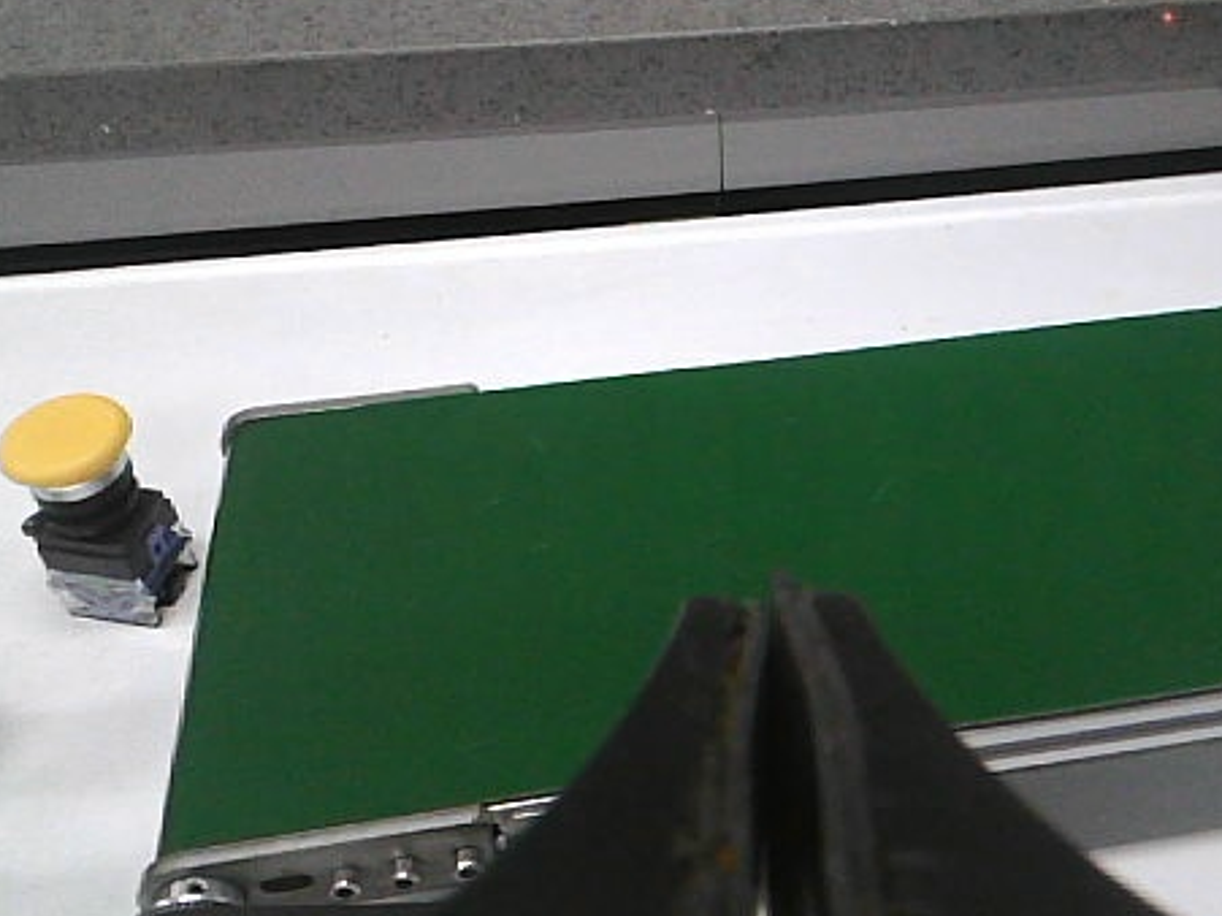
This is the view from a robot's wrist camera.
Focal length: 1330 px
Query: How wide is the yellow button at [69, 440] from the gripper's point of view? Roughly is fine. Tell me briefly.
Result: Somewhere near 4 cm.
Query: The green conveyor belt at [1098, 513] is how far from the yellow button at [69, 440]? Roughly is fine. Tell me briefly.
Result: My estimate is 31 cm.
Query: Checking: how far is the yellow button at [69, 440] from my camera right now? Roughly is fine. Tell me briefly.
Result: Its depth is about 41 cm.
